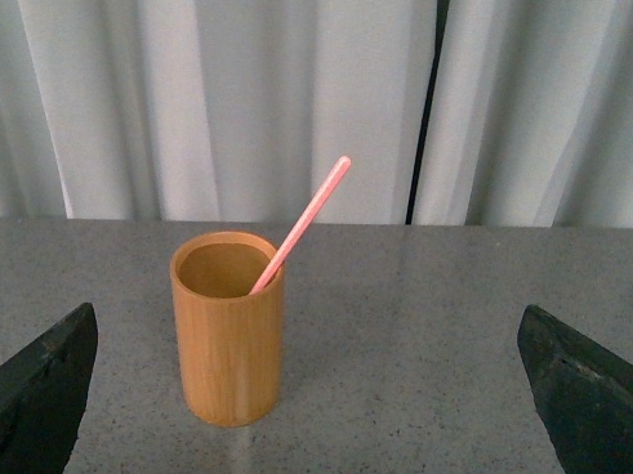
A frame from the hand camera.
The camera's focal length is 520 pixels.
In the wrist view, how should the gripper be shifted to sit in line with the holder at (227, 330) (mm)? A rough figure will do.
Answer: 28 mm left, then 170 mm down
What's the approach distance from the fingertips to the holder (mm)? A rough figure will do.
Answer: Roughly 173 mm
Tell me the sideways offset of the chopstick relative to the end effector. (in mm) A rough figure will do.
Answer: 21 mm right
